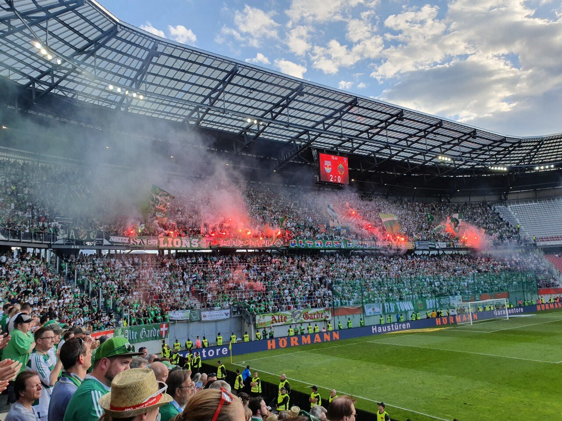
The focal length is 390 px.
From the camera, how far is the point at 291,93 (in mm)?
29312

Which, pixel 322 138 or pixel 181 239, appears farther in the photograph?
pixel 322 138

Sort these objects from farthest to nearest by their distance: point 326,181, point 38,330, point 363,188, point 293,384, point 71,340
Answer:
point 363,188, point 326,181, point 293,384, point 38,330, point 71,340

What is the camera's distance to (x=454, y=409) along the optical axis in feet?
40.0

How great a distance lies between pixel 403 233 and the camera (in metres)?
47.7

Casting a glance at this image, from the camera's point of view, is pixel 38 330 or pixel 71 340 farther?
pixel 38 330

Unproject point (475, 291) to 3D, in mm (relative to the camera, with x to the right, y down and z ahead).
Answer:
(18079, 7579, 36750)

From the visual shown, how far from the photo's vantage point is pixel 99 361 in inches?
140

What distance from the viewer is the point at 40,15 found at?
64.1ft

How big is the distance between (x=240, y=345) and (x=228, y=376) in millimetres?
7326

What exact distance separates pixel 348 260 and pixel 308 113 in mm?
16223

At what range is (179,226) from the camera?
33.2 m

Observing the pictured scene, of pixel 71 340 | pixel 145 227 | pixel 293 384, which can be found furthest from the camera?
pixel 145 227

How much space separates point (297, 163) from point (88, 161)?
21497mm

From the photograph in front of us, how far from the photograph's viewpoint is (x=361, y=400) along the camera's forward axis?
1355 centimetres

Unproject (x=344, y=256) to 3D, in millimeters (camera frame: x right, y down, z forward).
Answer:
(6770, 4930, 42438)

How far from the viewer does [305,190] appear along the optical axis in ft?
151

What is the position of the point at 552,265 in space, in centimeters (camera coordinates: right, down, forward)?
(3515, 712, 5103)

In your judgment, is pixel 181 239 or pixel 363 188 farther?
pixel 363 188

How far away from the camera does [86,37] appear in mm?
22094

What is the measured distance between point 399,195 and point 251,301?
32899 mm

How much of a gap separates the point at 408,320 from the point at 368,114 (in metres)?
17.7

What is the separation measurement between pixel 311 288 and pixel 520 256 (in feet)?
112
